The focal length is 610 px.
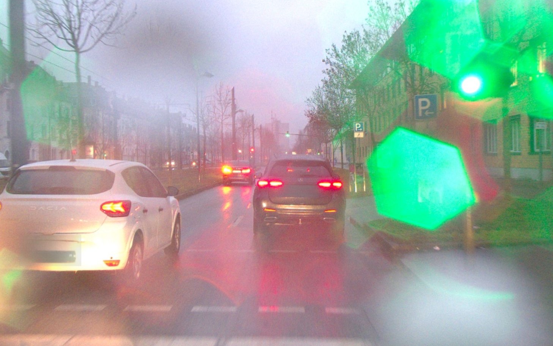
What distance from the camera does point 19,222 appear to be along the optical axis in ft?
21.0

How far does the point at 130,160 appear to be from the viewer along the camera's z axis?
7577mm

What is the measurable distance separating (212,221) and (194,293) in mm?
4387

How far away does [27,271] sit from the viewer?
6.38 m

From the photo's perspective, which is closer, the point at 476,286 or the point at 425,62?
the point at 476,286

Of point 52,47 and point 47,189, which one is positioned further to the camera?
point 52,47

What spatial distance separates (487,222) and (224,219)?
5819 millimetres

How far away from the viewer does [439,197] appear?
15.0 metres

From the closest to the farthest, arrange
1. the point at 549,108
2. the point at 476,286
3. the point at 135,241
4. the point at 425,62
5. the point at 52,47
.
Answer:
the point at 135,241
the point at 476,286
the point at 425,62
the point at 52,47
the point at 549,108

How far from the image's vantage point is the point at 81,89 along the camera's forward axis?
56.6ft

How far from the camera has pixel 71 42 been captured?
17.1 meters

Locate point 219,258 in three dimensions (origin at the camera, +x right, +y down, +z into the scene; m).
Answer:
(-0.86, 1.24, 9.41)

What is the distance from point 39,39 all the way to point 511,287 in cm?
1420

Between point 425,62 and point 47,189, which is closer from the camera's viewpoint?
point 47,189

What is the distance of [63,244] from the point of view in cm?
640

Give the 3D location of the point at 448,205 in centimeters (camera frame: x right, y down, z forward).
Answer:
(423, 77, 1495)

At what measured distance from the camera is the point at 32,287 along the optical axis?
21.0 feet

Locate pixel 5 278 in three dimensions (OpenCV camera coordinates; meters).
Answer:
(-2.77, 1.02, 6.43)

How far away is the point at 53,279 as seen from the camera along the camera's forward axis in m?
6.38

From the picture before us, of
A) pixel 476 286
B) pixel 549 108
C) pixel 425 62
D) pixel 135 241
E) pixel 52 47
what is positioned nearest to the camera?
pixel 135 241

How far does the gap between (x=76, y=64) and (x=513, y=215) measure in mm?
12149

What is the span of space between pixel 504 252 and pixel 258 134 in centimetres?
476

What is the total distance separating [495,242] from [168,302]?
6241 mm
